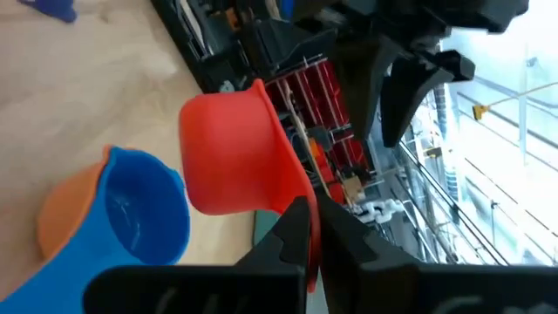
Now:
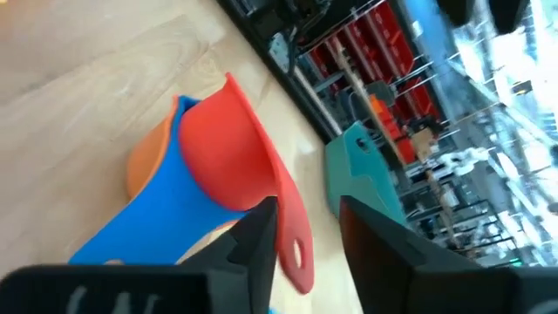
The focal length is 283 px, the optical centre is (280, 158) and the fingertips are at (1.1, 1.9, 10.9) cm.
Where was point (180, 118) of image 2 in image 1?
[110, 173]
